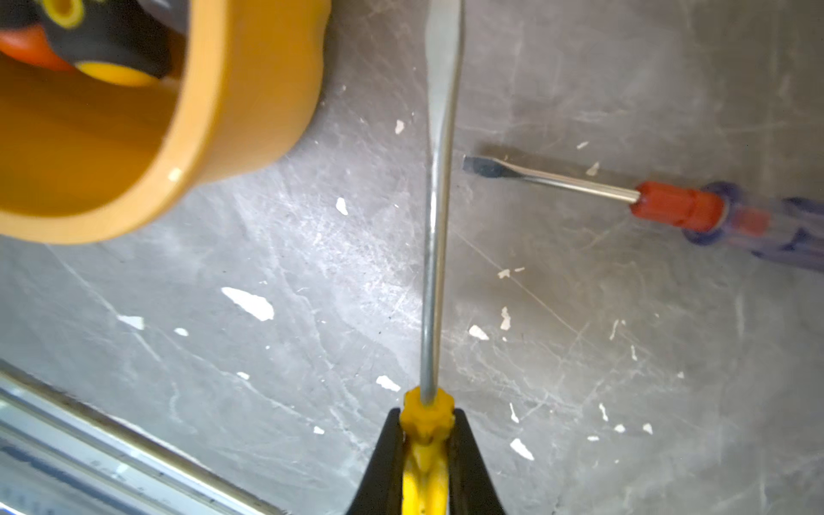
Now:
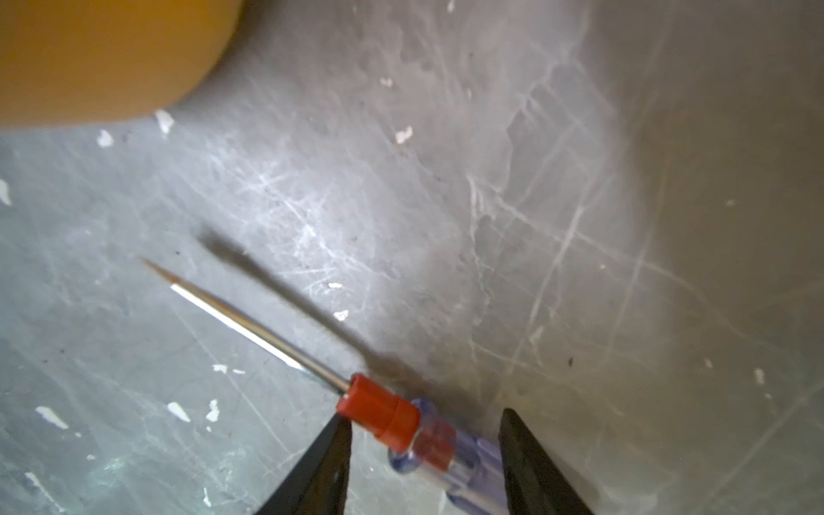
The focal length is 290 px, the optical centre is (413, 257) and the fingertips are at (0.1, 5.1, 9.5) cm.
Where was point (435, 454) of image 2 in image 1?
[751, 221]
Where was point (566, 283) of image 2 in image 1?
out of view
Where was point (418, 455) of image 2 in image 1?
[733, 226]
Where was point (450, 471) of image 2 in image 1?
[772, 229]
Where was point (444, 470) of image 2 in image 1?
[762, 232]
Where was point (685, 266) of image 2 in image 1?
out of view
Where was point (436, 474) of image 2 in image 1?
[752, 237]
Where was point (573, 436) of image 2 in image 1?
out of view
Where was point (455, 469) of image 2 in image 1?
[780, 225]
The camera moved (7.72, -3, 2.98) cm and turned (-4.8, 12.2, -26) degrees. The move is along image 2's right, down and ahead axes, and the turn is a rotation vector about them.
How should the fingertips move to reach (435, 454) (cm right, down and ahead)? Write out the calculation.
Match in image 1: (751, 221)
Lens distortion: small
With the camera's turn undone = (751, 221) rotated by (4.8, -12.2, 26) degrees = (623, 318)
Parallax in x = 623 − 435 = 188 px
Pixels from centre = 623 − 413 = 210 px
Depth = (focal length × move right − pixels from centre × move ahead) / parallax = (290 × 7.72 − 210 × 2.98) / 188 = (2238.8 − 625.8) / 188 = 1613 / 188 = 8.6 cm
Right of the camera ≈ 0.6 cm
Down from the camera ≈ 5.4 cm
Offset = (right, down, depth) − fingertips = (0.6, 5.4, 8.6) − (0.1, 5.1, 9.5) = (0.5, 0.3, -0.9) cm
Is that point where the fingertips would close? yes
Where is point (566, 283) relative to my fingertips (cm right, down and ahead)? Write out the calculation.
Match in image 1: out of view, so can't triangulate
Estimated depth ≈ 8.5 cm
Right of the camera = (x − centre x) × depth / focal length = (566 − 413) × 8.5 / 290 = 4.5 cm
Down from the camera = (y − centre y) × depth / focal length = (283 − 257) × 8.5 / 290 = 0.8 cm
Offset = (right, down, depth) − fingertips = (4.5, 0.8, 8.5) − (0.1, 5.1, 9.5) = (4.4, -4.3, -1.0) cm
Is that point where the fingertips would close? no
